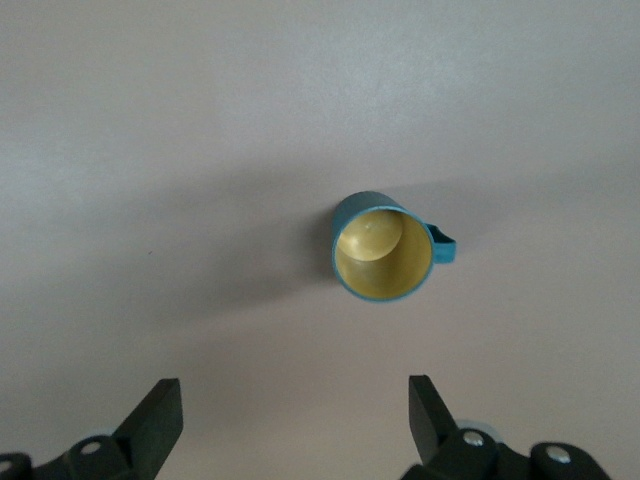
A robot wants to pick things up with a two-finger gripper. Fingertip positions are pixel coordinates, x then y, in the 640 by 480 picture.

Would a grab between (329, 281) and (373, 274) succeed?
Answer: No

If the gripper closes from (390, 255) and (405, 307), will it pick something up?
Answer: Yes

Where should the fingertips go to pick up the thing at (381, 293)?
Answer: [[325, 272], [351, 258]]

